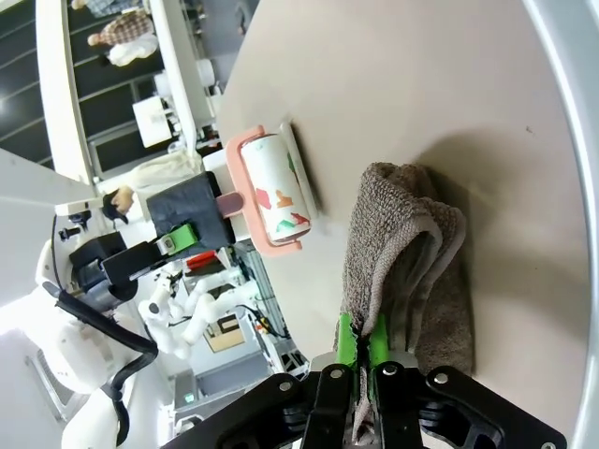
From the camera, the point at (57, 165) is more distant than the point at (465, 344) by 4.54 m.
In this image, the point at (512, 188) is behind the point at (249, 429) by roughly 0.05 m.
Seen from the camera, the point at (115, 140) lies at a depth of 5.25 m.
The Euclidean distance from the point at (465, 344) to the point at (249, 429) measures 0.14 m.
The z-distance from the camera to the point at (53, 161) is 4.66 m.
From the lens, the point at (251, 370) is about 5.18 m away.
